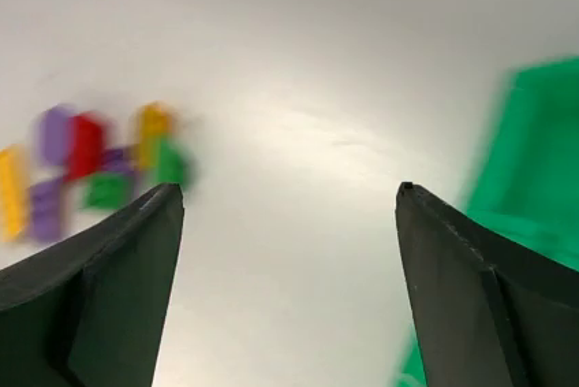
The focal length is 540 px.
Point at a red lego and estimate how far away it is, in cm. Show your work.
Location: (83, 162)
Opposite edges: (83, 176), (90, 114)
Size in pixels = √((90 - 83)² + (176 - 114)²) = 62 px
Physical size ≈ 6.1 cm
Depth = focal length × physical size / size in pixels = 540 × 6.1 / 62 = 53.1 cm
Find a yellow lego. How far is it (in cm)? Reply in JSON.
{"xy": [6, 166], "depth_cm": 53.7}
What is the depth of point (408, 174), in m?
0.42
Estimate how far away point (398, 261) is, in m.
0.40
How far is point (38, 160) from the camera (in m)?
0.53
